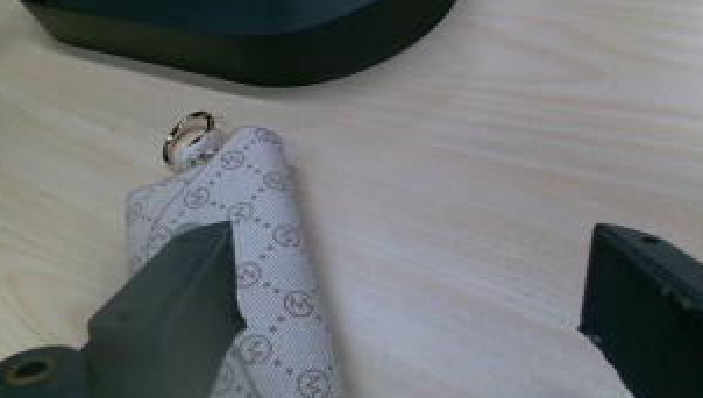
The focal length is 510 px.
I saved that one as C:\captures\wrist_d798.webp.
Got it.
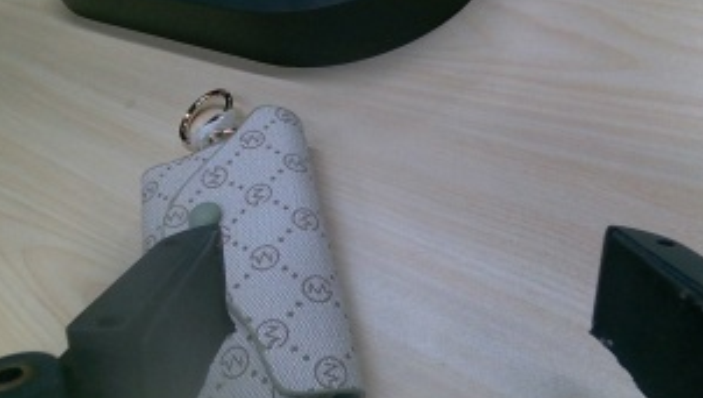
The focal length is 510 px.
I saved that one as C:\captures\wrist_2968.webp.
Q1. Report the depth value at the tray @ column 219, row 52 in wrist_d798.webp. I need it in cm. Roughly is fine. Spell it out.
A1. twenty-three centimetres

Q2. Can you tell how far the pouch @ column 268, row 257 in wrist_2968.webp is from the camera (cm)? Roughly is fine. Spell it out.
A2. fifteen centimetres

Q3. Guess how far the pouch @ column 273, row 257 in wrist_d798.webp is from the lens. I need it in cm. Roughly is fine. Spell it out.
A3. fifteen centimetres

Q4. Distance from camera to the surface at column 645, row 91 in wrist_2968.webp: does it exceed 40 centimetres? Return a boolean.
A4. false

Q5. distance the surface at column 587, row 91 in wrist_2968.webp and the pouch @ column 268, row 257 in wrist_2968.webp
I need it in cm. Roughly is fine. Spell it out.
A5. thirteen centimetres

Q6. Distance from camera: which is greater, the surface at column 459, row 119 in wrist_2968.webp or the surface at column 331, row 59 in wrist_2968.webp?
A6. the surface at column 331, row 59 in wrist_2968.webp

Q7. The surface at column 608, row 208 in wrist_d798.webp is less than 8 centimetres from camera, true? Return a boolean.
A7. false

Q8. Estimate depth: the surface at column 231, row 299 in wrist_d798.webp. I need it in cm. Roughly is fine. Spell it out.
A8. ten centimetres

